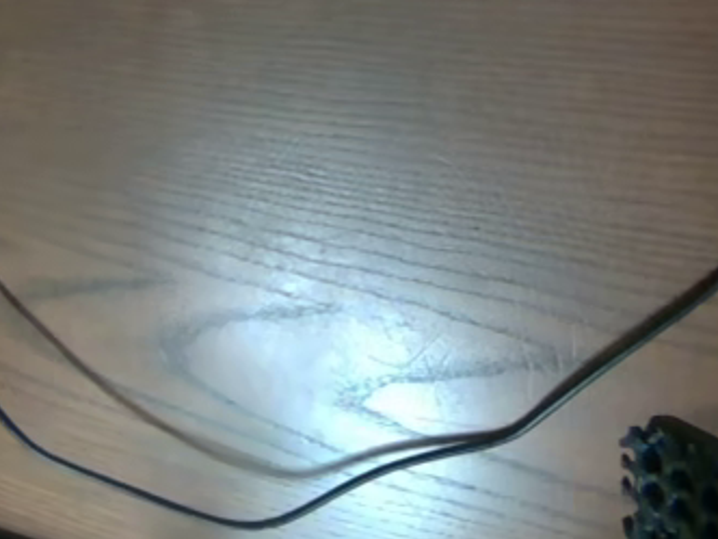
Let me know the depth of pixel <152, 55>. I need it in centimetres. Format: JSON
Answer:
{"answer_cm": 29.6}
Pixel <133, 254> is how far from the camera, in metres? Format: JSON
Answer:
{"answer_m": 0.336}
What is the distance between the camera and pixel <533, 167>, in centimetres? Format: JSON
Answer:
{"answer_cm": 29.0}
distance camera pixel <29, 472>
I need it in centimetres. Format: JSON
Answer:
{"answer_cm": 40.4}
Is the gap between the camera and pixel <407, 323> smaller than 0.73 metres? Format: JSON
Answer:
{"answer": true}
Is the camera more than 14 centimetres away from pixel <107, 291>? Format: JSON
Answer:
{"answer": true}
